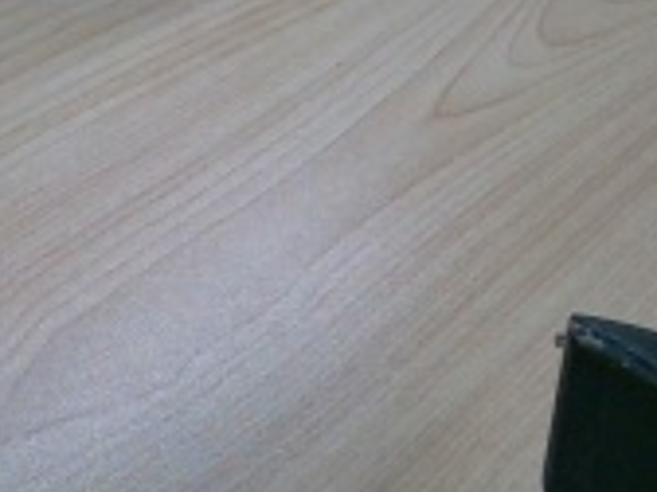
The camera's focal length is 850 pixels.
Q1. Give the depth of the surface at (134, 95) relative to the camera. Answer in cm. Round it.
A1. Depth: 20 cm.

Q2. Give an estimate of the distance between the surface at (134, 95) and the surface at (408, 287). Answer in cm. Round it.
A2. My estimate is 8 cm.

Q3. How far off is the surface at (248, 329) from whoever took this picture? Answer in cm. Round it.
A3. Roughly 16 cm from the viewpoint.

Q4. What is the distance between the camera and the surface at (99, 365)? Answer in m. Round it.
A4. Depth: 0.15 m.

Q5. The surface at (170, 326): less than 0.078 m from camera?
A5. No.

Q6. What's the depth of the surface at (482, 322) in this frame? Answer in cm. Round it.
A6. It's about 18 cm away.

